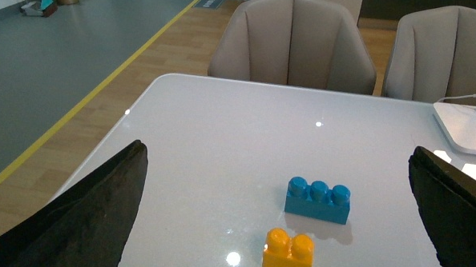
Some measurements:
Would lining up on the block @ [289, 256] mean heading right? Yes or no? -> Yes
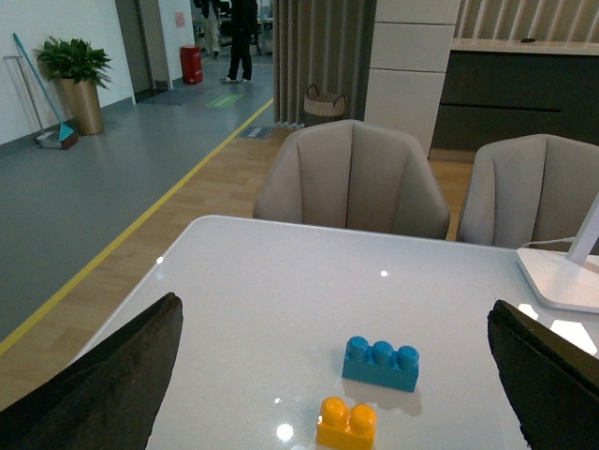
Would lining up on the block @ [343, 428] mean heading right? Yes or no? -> Yes
